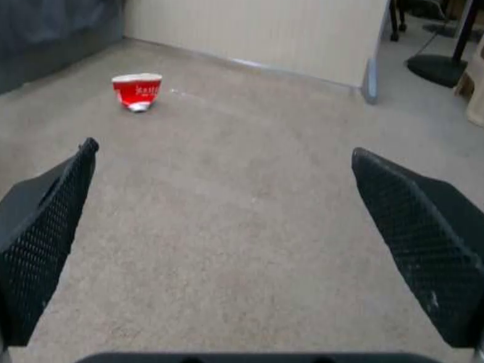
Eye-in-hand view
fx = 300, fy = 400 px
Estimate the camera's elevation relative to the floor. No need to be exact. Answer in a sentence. The lens's height over the floor is 384 millimeters.
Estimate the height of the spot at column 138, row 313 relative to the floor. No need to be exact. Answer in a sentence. Measured up from the floor, the spot at column 138, row 313 is at 0 millimeters.
